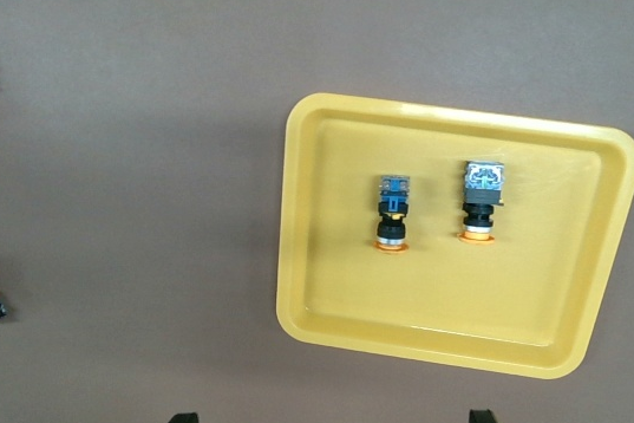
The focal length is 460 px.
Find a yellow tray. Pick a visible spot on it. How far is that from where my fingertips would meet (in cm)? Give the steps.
Where the fingertips would meet: at (335, 420), depth: about 16.4 cm
Yellow tray: at (327, 311), depth: about 52.3 cm
Ahead = object depth - fingertip depth = 52.3 - 16.4 = 35.9 cm
Right of the fingertips: about -3.2 cm
Down from the fingertips: about 0.6 cm
Distance = sqrt(ahead^2 + right^2 + down^2) = sqrt(35.9^2 + (-3.2)^2 + 0.6^2) = 36.0 cm
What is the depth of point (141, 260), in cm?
52.9
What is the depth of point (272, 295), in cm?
52.2
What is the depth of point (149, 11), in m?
0.445
